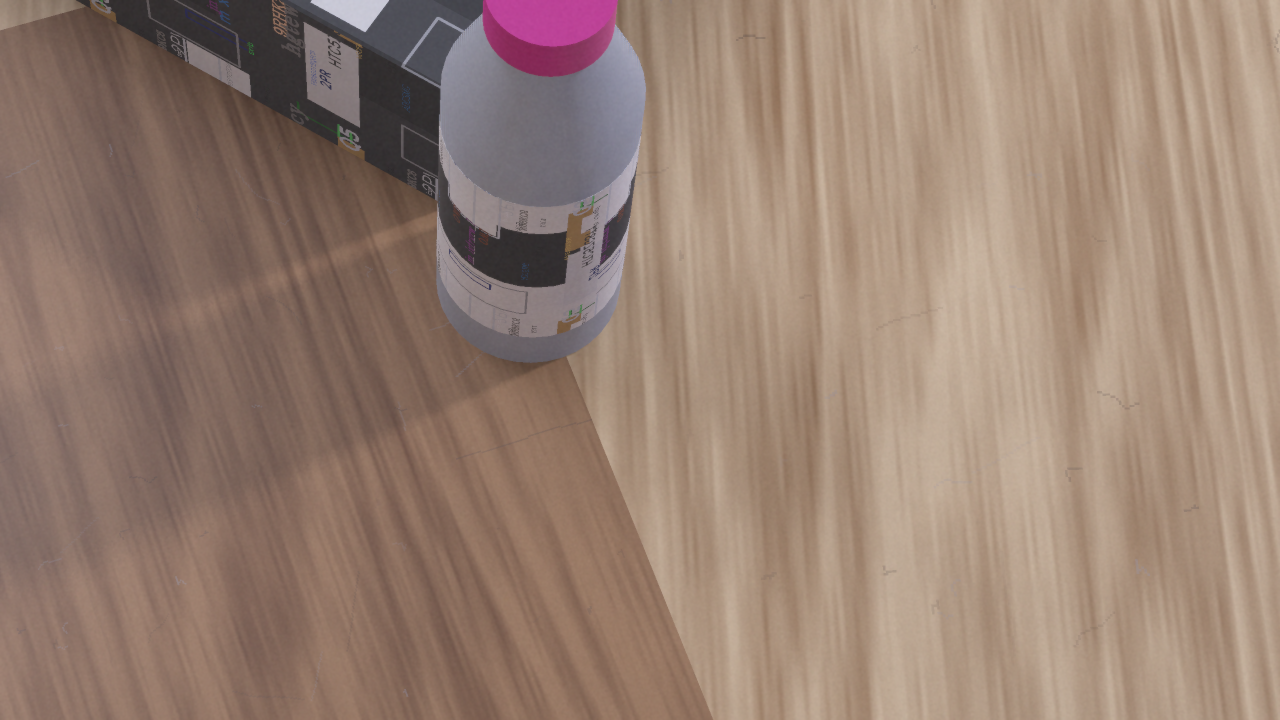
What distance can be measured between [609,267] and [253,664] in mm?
132

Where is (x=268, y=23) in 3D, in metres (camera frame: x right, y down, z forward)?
(-0.095, -0.086, 0.817)

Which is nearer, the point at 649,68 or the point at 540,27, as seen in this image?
the point at 540,27

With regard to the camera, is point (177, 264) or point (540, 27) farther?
point (177, 264)

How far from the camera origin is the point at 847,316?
0.843m

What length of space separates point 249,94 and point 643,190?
0.355 ft

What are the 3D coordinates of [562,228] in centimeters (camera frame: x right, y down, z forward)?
(-1.8, -3.1, 76.5)

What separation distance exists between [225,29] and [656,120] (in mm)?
118

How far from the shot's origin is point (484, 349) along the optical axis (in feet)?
2.720

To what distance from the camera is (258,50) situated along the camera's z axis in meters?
0.833

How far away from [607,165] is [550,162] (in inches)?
0.62

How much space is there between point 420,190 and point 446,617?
0.120 meters

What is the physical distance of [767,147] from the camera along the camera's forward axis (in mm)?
863

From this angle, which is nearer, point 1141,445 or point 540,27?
point 540,27

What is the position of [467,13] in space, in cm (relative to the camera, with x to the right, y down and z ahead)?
(-4.3, -8.7, 80.5)

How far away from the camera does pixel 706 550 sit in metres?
0.811

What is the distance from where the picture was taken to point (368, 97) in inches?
32.31

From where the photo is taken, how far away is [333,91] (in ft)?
2.719

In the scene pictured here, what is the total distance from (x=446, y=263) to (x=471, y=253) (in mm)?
23

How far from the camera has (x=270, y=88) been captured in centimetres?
84.7

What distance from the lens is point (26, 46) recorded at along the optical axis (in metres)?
0.861
